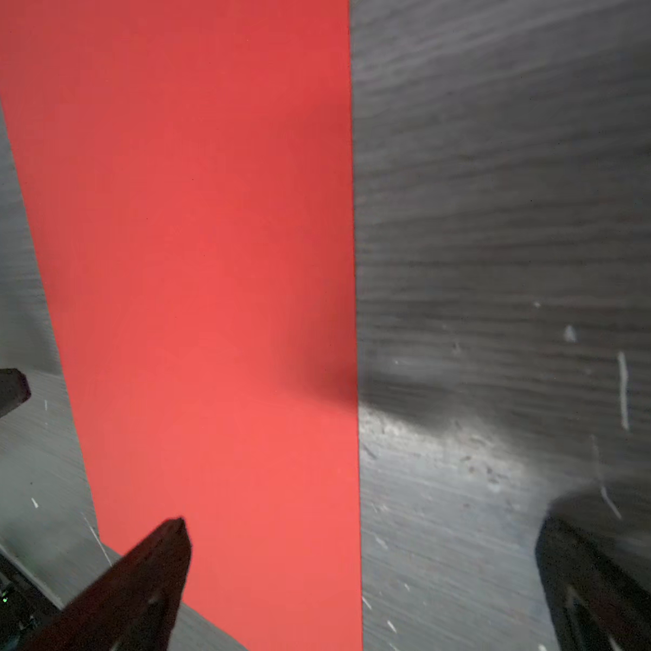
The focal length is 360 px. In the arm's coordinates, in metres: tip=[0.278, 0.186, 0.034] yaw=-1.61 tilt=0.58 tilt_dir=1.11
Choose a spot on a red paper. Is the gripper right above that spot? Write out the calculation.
Red paper: at (178, 109)
Spot straight below the gripper: (409, 489)
Error right in the picture ≈ -0.085 m
Error up in the picture ≈ 0.110 m
Picture right, in the arm's axes = (cos(yaw), sin(yaw)) = (cos(-1.61), sin(-1.61)) = (-0.039, -0.999)
Picture up, in the arm's axes = (-sin(yaw), cos(yaw)) = (0.999, -0.039)
Move = error right × picture right + error up × picture up = -0.085 × (-0.039, -0.999) + 0.110 × (0.999, -0.039) = (0.113, 0.081) m
Target = tip + move = (0.278, 0.186) + (0.113, 0.081) = (0.391, 0.267) m
Distance to move = √(0.113² + 0.081²) = 0.139 m
Lined up (within 0.02 m)? 0.139 ≥ 0.02, so no
